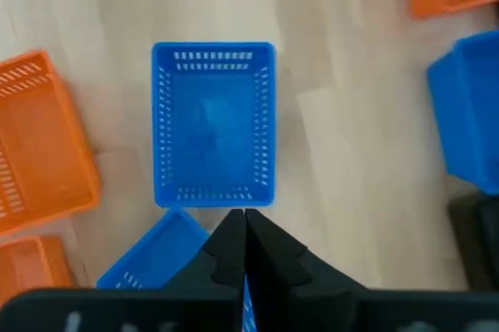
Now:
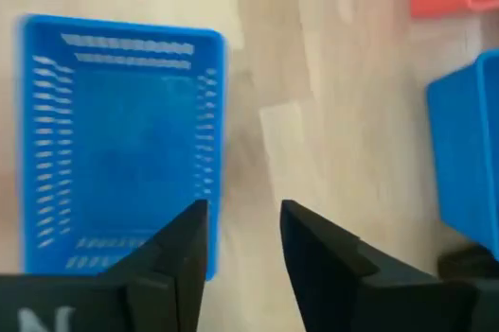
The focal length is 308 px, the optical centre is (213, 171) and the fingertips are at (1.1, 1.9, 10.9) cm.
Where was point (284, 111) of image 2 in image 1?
[316, 95]
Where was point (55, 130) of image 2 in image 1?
[165, 119]
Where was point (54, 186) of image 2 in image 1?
[165, 156]
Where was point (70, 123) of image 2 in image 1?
[171, 114]
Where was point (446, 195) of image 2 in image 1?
[449, 151]
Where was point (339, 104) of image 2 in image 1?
[357, 88]
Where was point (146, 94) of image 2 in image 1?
[219, 89]
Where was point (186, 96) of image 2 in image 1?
[246, 90]
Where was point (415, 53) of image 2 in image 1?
[415, 46]
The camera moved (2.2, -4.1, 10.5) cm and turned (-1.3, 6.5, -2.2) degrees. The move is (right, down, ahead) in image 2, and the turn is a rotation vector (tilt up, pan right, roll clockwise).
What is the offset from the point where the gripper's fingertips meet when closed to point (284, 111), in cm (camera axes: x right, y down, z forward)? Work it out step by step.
Match in image 1: (316, 95)
Lens distortion: small
With the camera's turn undone = (316, 95) rotated by (1.3, -6.5, 2.2) degrees = (282, 93)
Disparity in y = 93 − 111 = -18 px
Pixels from centre = 93 − 171 = -78 px
Depth = (focal length × move down − pixels from centre × move ahead) / disparity = (308 × (-4.1) − (-78) × 10.5) / (-18) = (-1262.8 − (-819)) / (-18) = -443.8 / (-18) = 24.7 cm
Right of the camera = (x − centre x) × depth / focal length = (284 − 213) × 24.7 / 308 = 5.7 cm
Down from the camera = (y − centre y) × depth / focal length = (111 − 171) × 24.7 / 308 = -4.8 cm
Offset = (right, down, depth) − fingertips = (5.7, -4.8, 24.7) − (1.1, 1.9, 10.9) = (4.6, -6.7, 13.8) cm
Between the fingers? no
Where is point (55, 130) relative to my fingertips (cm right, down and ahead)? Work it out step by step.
Match in image 1: (165, 119)
Lens distortion: small
With the camera's turn undone = (165, 119) rotated by (1.3, -6.5, 2.2) degrees = (130, 108)
Disparity in x = 130 − 55 = 75 px
Pixels from centre = 130 − 213 = -83 px
Depth = (focal length × move right − pixels from centre × move ahead) / disparity = (308 × 2.2 − (-83) × 10.5) / 75 = (677.6 − (-871.5)) / 75 = 1549.1 / 75 = 20.7 cm
Right of the camera = (x − centre x) × depth / focal length = (55 − 213) × 20.7 / 308 = -10.6 cm
Down from the camera = (y − centre y) × depth / focal length = (130 − 171) × 20.7 / 308 = -2.8 cm
Offset = (right, down, depth) − fingertips = (-10.6, -2.8, 20.7) − (1.1, 1.9, 10.9) = (-11.7, -4.7, 9.8) cm
Between the fingers? no
